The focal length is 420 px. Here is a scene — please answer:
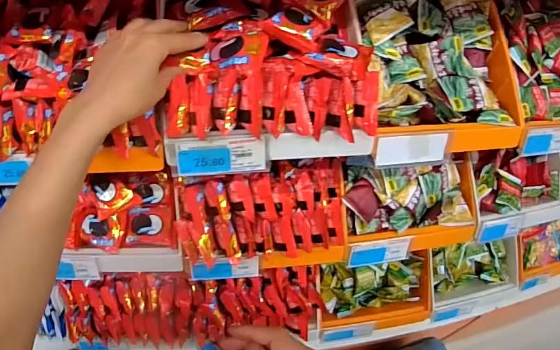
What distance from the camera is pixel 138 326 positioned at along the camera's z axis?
0.625 m

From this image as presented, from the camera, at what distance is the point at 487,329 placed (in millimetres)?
1050

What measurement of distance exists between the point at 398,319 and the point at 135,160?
0.581 metres

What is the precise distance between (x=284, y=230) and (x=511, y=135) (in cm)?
31.3

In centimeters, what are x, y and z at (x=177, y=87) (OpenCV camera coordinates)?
(-9.5, -8.1, 37.8)

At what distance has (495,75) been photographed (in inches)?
19.74

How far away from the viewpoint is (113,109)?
300mm

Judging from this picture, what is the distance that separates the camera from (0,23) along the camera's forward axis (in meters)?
0.393

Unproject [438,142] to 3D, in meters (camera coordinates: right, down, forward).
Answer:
(0.182, -0.034, 0.451)

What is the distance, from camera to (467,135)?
450mm

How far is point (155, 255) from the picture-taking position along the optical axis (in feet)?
1.697

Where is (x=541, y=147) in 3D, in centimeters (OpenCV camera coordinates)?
(35.9, -2.7, 48.9)

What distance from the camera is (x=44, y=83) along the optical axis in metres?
0.368

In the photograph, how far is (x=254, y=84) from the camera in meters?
0.385
